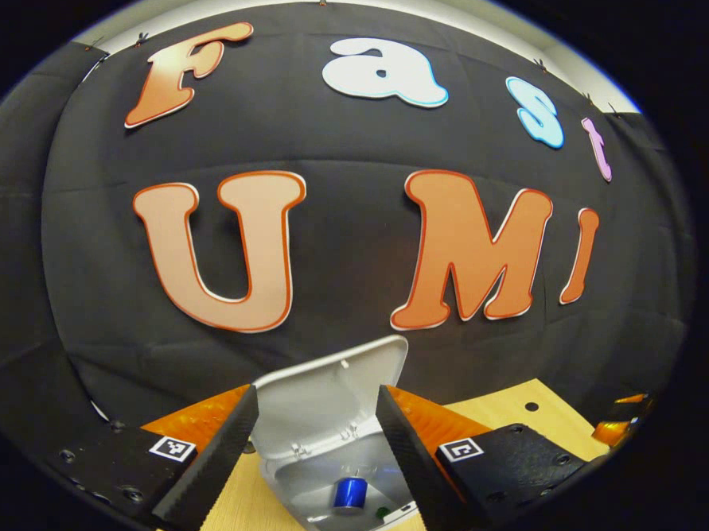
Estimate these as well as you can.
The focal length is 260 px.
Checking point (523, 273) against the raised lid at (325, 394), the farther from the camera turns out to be point (523, 273).
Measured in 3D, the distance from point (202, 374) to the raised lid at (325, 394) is 41.8 centimeters.
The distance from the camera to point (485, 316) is 51.9 centimeters.
